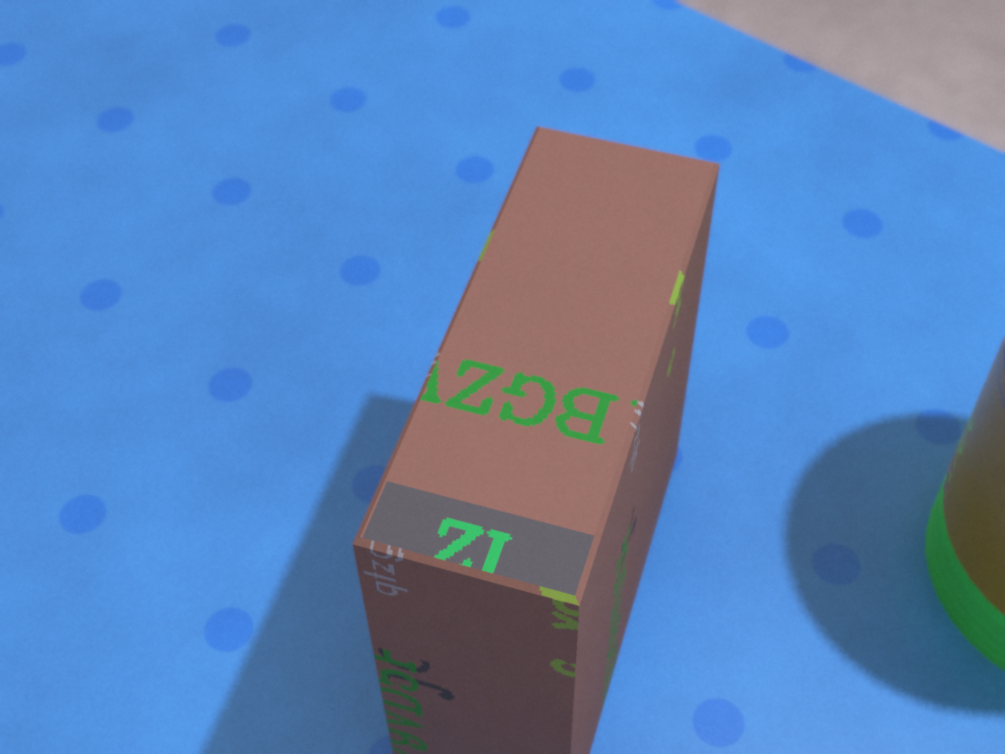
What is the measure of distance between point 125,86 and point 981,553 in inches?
9.16

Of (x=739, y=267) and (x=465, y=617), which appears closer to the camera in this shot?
(x=465, y=617)

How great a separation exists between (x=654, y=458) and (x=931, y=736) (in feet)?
0.237

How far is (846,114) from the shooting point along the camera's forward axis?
0.341 metres

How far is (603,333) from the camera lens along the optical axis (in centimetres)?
19.6

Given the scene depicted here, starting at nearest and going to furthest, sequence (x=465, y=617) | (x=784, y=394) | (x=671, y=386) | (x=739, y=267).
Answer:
(x=465, y=617) → (x=671, y=386) → (x=784, y=394) → (x=739, y=267)

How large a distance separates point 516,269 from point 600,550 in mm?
46

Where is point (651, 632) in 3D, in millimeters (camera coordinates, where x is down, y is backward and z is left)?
(47, -257, -27)

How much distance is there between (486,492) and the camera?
7.08 inches

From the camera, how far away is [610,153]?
21.8 centimetres

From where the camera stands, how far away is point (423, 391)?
0.190m

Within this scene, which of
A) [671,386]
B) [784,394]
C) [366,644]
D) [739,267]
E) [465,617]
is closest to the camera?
[465,617]

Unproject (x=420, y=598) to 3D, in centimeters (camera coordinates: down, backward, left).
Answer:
(2.9, -18.2, 1.1)

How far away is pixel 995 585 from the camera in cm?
23.9

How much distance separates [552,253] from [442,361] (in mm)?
25

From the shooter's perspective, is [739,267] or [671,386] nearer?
[671,386]

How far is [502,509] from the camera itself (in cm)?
17.8

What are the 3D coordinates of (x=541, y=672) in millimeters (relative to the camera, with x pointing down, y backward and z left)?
(40, -188, -5)

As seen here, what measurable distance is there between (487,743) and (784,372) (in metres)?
0.116

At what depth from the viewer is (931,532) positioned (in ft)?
0.862

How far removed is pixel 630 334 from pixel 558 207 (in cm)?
2.6

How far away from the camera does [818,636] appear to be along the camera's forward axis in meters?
0.256
